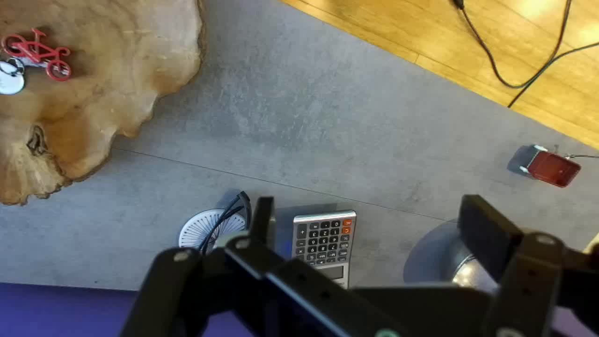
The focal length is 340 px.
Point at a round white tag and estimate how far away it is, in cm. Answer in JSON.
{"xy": [11, 79], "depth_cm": 33.7}
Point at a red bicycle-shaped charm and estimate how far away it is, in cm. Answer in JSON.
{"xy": [38, 50], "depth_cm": 33.0}
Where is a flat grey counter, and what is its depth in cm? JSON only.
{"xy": [299, 117], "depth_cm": 46.5}
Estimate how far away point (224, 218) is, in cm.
48.8
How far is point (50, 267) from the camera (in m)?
0.458
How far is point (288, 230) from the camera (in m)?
0.547
